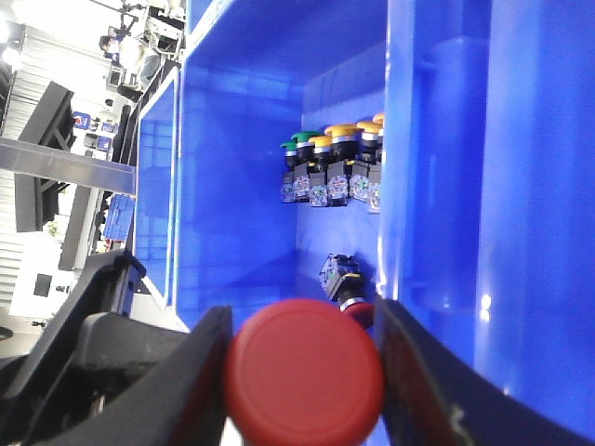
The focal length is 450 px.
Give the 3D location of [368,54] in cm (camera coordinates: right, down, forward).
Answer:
(7.1, -16.8, 48.3)

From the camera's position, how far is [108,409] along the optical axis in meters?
0.073

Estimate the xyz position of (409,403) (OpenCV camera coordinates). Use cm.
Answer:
(2.0, 3.6, 8.6)

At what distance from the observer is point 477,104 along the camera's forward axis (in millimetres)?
169

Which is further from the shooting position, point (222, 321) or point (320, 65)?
point (320, 65)

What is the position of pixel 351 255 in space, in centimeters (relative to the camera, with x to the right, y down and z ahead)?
(5.4, 4.4, 48.0)

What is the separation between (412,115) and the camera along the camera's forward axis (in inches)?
6.45

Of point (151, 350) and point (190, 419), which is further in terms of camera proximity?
point (151, 350)

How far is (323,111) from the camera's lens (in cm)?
55.9

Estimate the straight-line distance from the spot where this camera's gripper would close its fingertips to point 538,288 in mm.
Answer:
65

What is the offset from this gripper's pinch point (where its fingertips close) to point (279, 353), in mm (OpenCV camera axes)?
(-5, -2, -21)

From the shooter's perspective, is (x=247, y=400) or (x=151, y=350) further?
(x=151, y=350)

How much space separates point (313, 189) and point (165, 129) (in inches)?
23.45

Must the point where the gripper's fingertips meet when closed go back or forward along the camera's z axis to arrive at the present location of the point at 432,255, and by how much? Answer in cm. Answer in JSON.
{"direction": "forward", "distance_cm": 5.1}

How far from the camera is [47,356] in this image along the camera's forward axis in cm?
14.7

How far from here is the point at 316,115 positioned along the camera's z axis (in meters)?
0.575

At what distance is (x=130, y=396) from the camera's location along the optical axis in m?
0.076

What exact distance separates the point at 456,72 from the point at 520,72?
0.041m

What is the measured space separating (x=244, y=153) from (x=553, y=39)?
47.5cm

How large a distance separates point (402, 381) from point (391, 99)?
0.355 ft

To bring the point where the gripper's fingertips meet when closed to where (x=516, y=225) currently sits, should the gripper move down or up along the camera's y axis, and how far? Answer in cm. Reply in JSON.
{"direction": "up", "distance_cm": 2.8}

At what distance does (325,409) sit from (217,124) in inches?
19.87

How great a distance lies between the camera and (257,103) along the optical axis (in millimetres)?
584

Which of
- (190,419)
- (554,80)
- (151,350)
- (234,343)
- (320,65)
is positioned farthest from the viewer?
(320,65)

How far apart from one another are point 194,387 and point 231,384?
0.048 ft

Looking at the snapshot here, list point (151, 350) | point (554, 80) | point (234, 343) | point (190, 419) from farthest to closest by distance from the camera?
point (151, 350) → point (554, 80) → point (234, 343) → point (190, 419)

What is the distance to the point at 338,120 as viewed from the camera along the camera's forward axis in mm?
526
